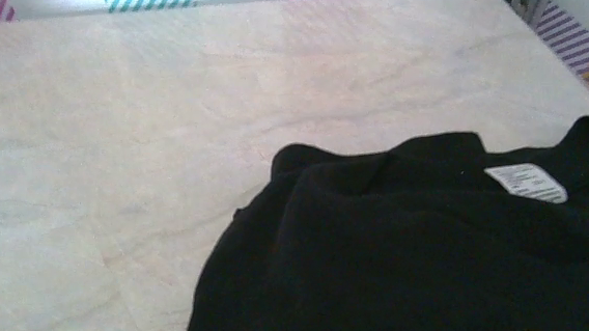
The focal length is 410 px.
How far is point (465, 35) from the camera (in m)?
0.344
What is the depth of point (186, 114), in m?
0.287
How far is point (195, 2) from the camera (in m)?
0.410
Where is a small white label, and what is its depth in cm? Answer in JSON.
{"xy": [527, 182], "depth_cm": 19.1}
